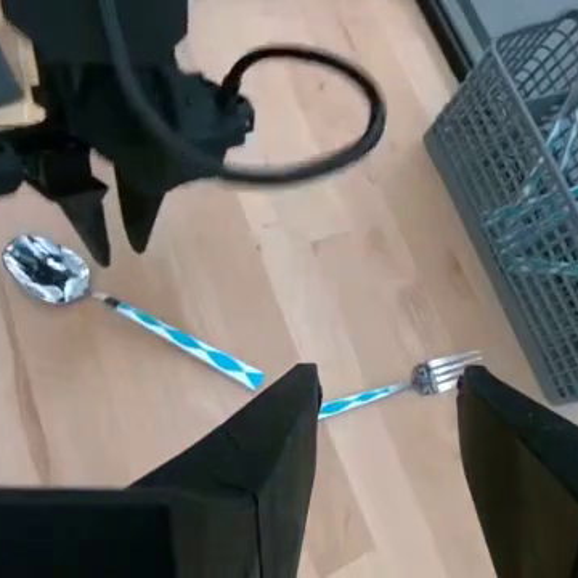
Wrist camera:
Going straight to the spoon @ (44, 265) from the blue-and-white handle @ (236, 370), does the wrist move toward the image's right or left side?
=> left
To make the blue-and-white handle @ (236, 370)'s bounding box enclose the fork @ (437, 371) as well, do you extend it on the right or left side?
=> right
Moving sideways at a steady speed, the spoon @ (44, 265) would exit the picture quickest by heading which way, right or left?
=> left
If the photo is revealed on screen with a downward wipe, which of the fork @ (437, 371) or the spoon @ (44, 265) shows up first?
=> the spoon
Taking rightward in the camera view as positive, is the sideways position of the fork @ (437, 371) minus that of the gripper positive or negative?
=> positive
